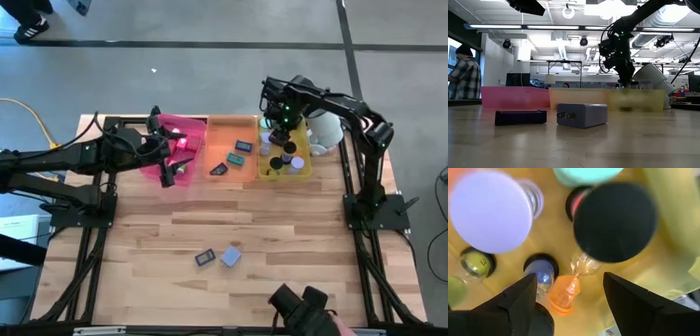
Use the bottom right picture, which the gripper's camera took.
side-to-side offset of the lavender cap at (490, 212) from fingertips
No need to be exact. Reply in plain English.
The lateral move that lines the hand up with the lavender cap at (490, 212) is 2 in to the left.
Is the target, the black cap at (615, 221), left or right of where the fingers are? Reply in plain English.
The lateral correction needed for the black cap at (615, 221) is to the right.
